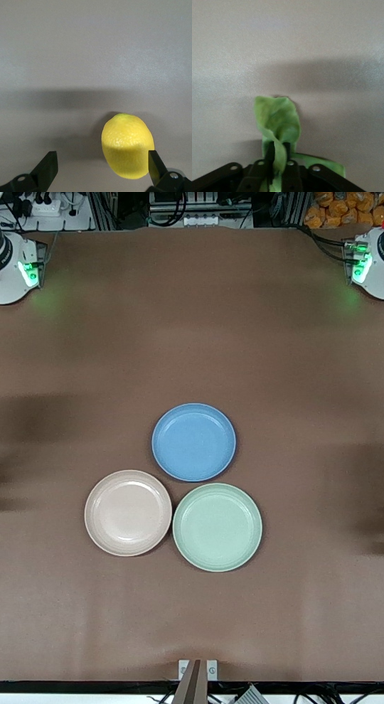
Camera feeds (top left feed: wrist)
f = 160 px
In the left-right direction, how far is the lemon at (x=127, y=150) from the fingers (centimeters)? 2.7 cm to the right.
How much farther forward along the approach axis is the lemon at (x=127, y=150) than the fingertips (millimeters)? 6 mm.
